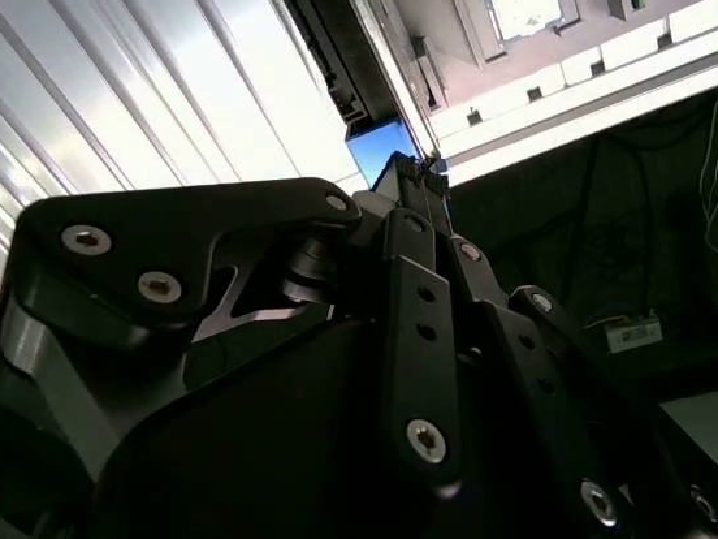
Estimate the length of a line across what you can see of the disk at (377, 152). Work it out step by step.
Real size ≈ 2.0 cm
Opposite edges: (357, 163), (410, 134)
Size in pixels = √((410 − 357)² + (163 − 134)²) = 60 px
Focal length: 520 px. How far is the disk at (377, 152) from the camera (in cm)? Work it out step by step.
Distance from the camera = focal length × real size / size in pixels = 520 × 2.0 / 60 = 17.3 cm
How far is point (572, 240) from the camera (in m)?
1.336
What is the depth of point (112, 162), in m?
0.352
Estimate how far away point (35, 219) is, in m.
0.071
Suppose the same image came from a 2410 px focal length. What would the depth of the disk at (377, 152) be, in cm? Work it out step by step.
Distance from the camera = focal length × real size / size in pixels = 2410 × 2.0 / 60 = 80.3 cm
